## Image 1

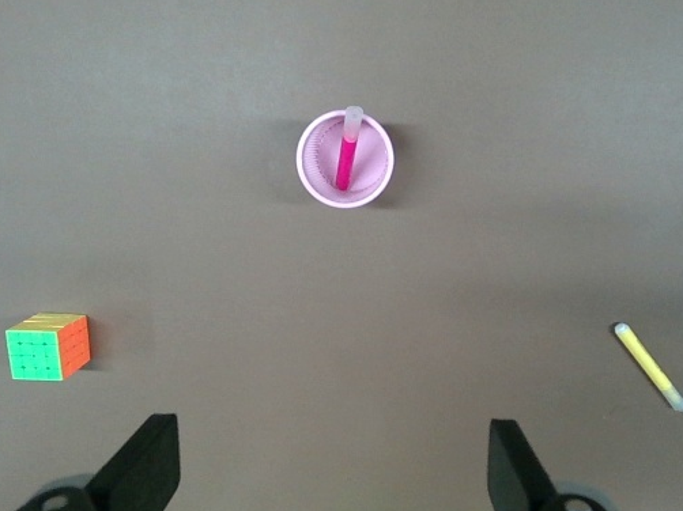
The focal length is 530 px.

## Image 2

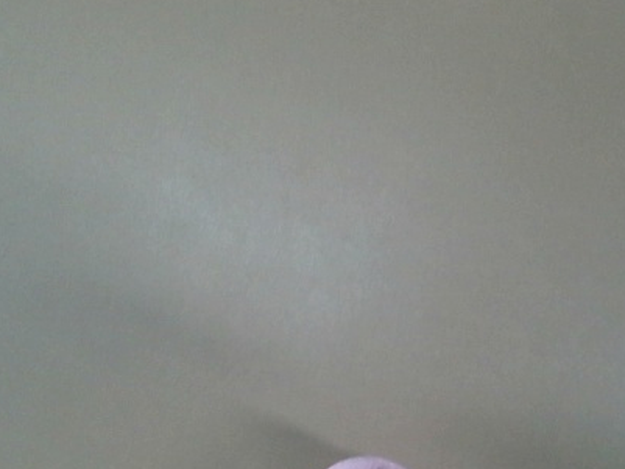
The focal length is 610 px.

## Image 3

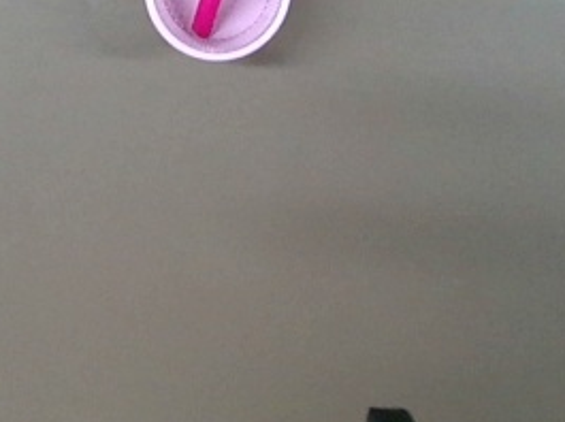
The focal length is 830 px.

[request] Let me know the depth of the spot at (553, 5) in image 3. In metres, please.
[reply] 0.613
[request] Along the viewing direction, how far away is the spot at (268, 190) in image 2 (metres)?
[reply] 0.388
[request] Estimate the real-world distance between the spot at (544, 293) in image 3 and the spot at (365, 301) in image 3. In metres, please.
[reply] 0.138
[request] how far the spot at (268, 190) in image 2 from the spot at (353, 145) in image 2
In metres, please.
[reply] 0.060
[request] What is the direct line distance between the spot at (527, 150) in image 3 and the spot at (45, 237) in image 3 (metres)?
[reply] 0.371
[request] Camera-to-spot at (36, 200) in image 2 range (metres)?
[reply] 0.425
